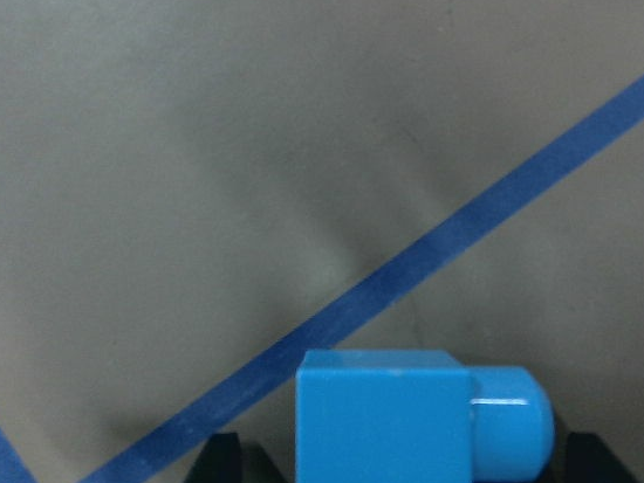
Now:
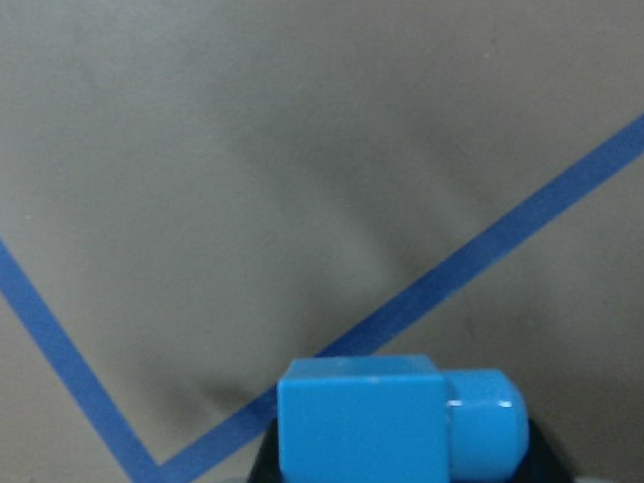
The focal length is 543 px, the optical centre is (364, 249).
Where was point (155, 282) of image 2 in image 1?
[50, 283]
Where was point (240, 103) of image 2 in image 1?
[156, 76]
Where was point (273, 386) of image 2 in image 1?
[191, 404]
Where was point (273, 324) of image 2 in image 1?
[190, 333]
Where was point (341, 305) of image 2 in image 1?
[270, 312]
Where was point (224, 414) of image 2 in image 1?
[125, 442]
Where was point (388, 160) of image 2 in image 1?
[326, 145]
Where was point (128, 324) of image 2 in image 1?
[17, 333]
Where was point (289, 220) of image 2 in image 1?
[211, 212]
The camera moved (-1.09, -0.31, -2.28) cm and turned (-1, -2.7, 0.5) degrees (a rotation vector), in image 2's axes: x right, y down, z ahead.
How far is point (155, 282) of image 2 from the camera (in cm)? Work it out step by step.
Same point in image 1: (50, 283)
Lens distortion: small
Corrected for the turn = (50, 283) rotated by (1, 2.7, -0.5) degrees = (84, 275)
Disparity in x = 84 - 155 = -71 px
Pixels from centre = 84 - 364 = -280 px
Depth = (focal length * move right - pixels from centre * move ahead) / disparity = (543 * (-1.09) - (-280) * (-2.28)) / (-71) = (-591.87 - 638.4) / (-71) = -1230.27 / (-71) = 17.3 cm
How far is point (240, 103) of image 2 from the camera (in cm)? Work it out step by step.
Same point in image 1: (156, 76)
Lens distortion: small
Corrected for the turn = (156, 76) rotated by (1, 2.7, -0.5) degrees = (182, 70)
Disparity in x = 182 - 240 = -58 px
Pixels from centre = 182 - 364 = -182 px
Depth = (focal length * move right - pixels from centre * move ahead) / disparity = (543 * (-1.09) - (-182) * (-2.28)) / (-58) = (-591.87 - 414.96) / (-58) = -1006.83 / (-58) = 17.4 cm
